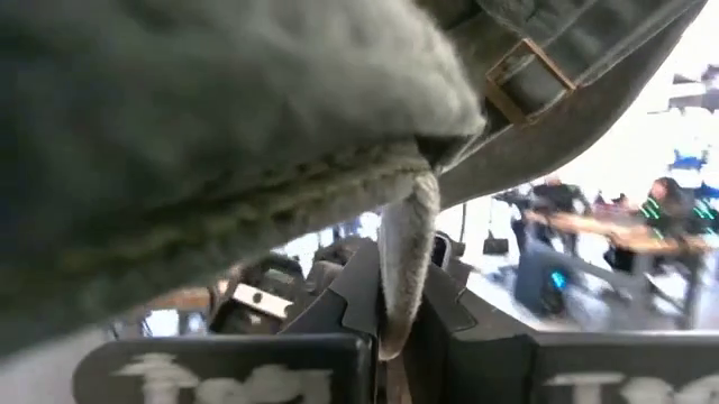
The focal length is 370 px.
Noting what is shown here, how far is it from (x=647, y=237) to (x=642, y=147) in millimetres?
870

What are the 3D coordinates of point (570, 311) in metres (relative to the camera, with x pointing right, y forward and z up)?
(1.738, 2.960, -0.888)

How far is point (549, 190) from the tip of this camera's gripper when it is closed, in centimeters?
386.6

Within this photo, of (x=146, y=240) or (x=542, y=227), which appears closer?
(x=146, y=240)

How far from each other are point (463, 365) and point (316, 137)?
0.040 metres

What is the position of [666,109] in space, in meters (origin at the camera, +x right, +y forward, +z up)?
(2.714, 3.172, 0.818)

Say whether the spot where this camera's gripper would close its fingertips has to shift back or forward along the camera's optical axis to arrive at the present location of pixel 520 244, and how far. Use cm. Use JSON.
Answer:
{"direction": "forward", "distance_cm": 333.0}

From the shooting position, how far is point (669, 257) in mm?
2802

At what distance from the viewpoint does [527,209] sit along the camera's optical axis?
351.3cm

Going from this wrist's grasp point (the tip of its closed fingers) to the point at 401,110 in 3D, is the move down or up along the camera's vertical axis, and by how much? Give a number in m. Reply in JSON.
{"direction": "up", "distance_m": 0.033}

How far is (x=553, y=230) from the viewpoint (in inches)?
129.65

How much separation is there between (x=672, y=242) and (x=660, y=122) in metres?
1.085

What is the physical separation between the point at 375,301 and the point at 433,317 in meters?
0.011

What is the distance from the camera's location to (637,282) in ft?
9.397

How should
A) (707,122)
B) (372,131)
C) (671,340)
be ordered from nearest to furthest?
1. (671,340)
2. (372,131)
3. (707,122)

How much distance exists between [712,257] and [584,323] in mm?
1015

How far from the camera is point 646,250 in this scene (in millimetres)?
2819

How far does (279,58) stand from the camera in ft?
0.160

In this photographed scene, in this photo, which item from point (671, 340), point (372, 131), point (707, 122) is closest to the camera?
point (671, 340)

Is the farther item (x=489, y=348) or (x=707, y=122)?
(x=707, y=122)

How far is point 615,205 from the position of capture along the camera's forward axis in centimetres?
316.8

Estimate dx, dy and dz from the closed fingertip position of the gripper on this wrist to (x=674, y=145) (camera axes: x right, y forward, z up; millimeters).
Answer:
(2703, 2983, 509)

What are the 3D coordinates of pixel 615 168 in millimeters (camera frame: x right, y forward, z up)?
(2329, 3272, 305)

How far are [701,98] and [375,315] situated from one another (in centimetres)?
425.6

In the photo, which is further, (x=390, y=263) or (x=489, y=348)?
(x=390, y=263)

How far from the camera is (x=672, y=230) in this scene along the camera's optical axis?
113.64 inches

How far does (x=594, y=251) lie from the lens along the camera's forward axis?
304.6cm
